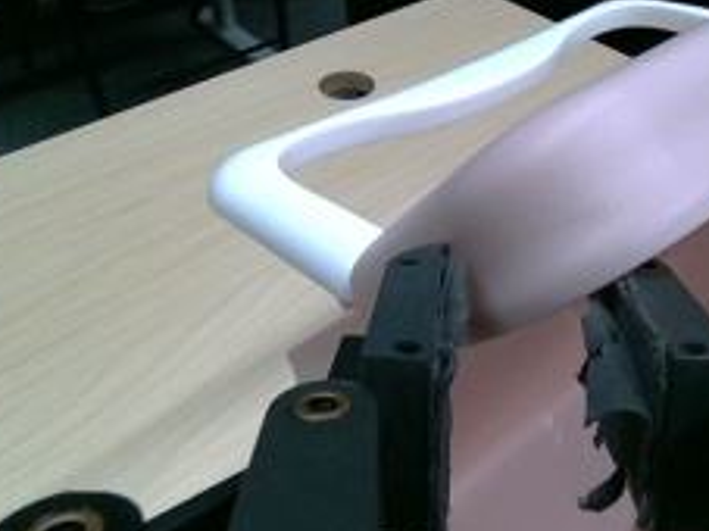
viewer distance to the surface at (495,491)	33.2 centimeters
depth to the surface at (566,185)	8.7 centimeters
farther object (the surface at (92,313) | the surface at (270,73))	The surface at (270,73)
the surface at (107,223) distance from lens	48.7 centimeters
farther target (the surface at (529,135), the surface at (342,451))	The surface at (529,135)
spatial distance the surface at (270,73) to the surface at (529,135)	56.8 centimeters
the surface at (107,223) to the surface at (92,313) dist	8.2 centimeters
